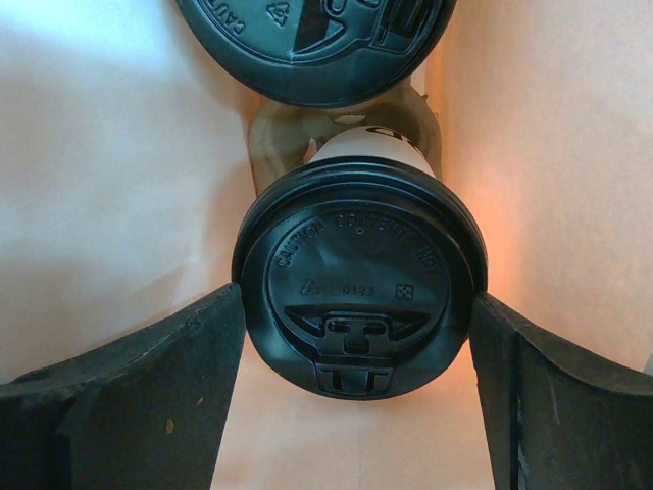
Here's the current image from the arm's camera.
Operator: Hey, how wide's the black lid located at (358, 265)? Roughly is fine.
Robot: 0.08 metres
